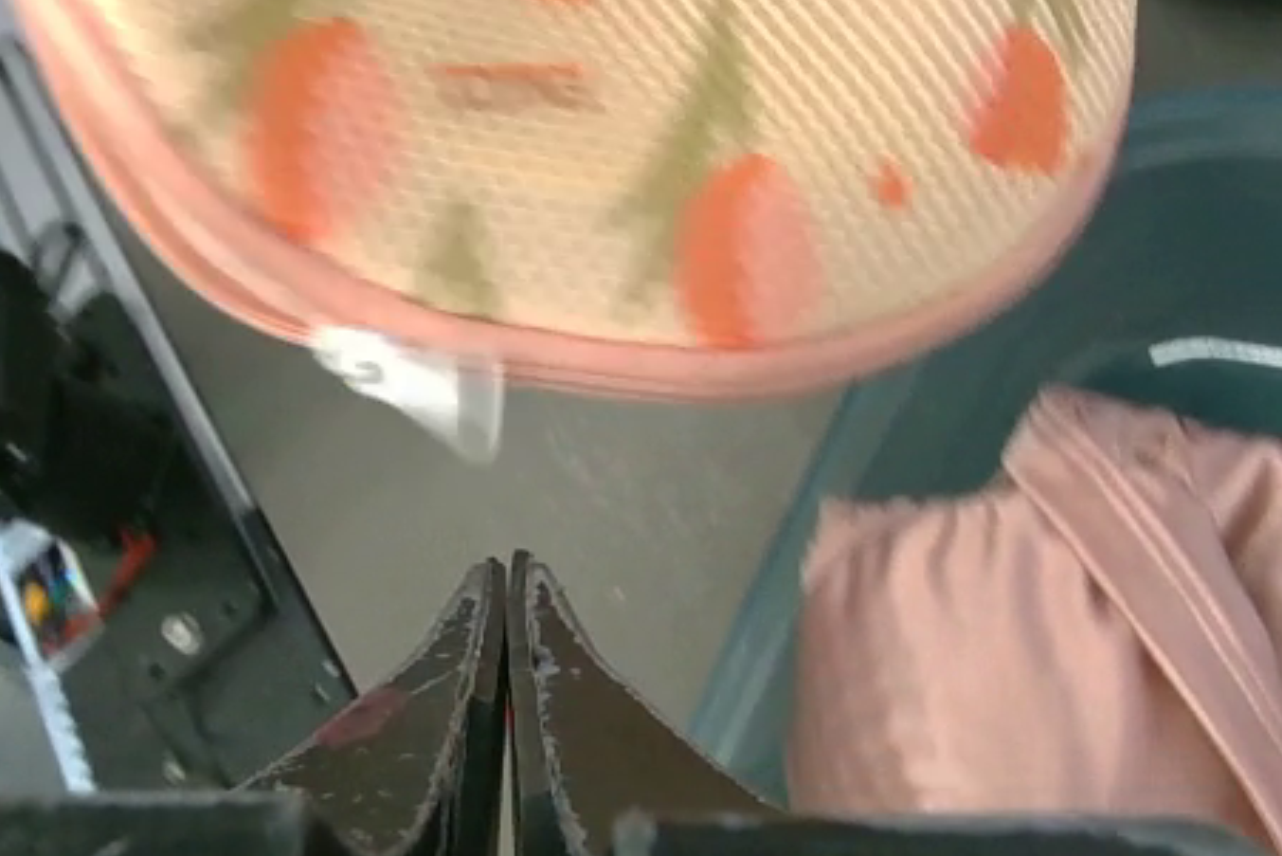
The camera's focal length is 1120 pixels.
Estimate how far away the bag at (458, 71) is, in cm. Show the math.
Physical span ≈ 15.9 cm
Endpoints: (46, 71), (1129, 71)
Span in pixels = 1129 - 46 = 1083 px
Distance from the camera = focal length × physical span / span in pixels = 1120 × 15.9 / 1083 = 16.4 cm
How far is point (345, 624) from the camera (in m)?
0.426
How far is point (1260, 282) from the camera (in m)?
0.300
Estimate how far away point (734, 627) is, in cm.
28.6
